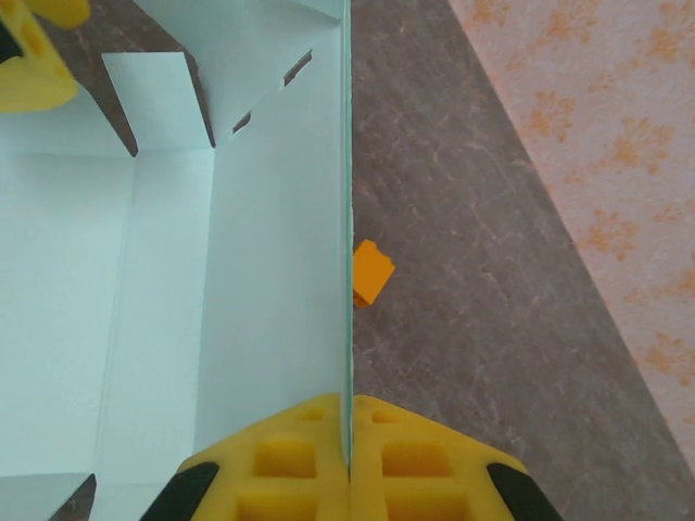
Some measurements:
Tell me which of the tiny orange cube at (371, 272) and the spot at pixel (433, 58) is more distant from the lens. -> spot at pixel (433, 58)
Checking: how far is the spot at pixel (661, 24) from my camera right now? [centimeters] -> 36.3
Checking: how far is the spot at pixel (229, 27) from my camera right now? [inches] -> 6.3
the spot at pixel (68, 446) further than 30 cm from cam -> no
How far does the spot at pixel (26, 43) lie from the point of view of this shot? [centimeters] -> 13.1
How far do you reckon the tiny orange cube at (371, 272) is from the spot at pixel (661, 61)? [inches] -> 12.8
